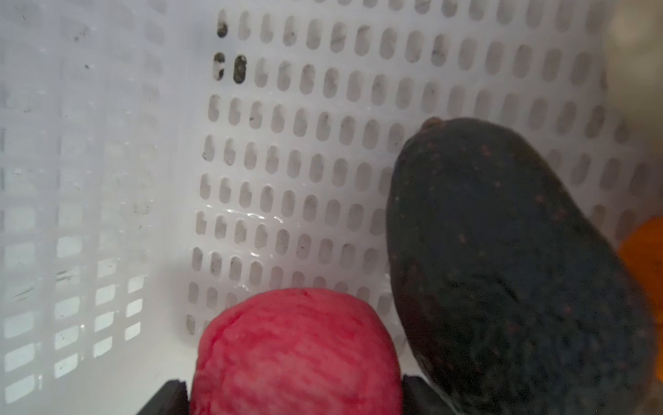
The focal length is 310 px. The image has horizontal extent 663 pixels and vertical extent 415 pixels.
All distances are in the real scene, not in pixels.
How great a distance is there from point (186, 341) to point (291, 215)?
0.08 m

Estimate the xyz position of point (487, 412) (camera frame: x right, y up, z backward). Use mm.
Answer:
(37, -47, -82)

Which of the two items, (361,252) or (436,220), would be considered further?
(361,252)

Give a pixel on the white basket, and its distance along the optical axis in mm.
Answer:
(44, 186), 85 mm

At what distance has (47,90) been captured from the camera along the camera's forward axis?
83 mm

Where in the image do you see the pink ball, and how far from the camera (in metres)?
(296,394), 0.081 metres

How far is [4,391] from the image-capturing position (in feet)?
0.28

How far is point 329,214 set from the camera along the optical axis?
139mm

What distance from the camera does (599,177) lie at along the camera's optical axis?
13.5cm

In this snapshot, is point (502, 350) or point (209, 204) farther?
point (209, 204)

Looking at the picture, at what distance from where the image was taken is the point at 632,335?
7.6cm

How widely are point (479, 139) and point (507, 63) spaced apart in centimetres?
5.6

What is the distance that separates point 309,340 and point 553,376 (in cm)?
5.7

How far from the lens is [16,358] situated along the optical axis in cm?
8.6

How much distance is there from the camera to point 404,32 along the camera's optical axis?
0.13 metres

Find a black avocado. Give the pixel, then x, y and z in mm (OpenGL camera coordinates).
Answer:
(515, 294), at (42, -19, -80)

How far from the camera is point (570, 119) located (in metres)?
0.13

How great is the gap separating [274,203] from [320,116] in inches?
1.60

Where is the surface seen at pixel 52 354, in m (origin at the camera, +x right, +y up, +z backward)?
(-0.098, -0.049, -0.097)
